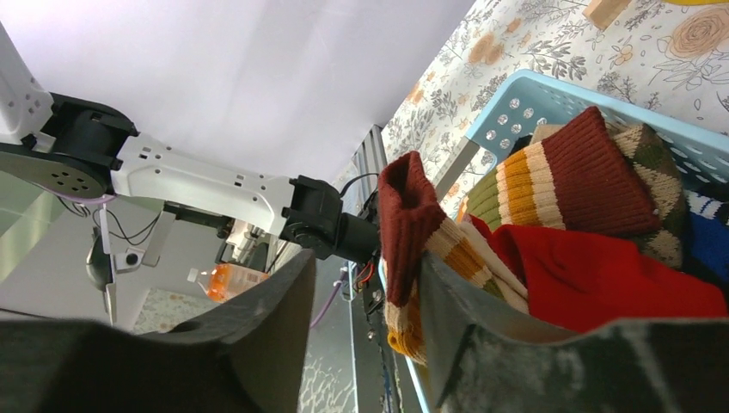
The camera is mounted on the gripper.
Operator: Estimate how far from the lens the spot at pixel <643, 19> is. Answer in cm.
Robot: The depth is 30.1cm.
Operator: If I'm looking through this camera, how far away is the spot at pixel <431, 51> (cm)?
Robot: Looks like 67.2cm.
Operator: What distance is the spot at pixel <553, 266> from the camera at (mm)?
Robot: About 167mm from the camera.
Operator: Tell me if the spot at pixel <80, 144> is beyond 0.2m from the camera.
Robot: yes
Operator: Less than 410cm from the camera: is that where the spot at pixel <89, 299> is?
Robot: yes
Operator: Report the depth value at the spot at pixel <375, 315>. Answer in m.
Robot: That's 0.479m.
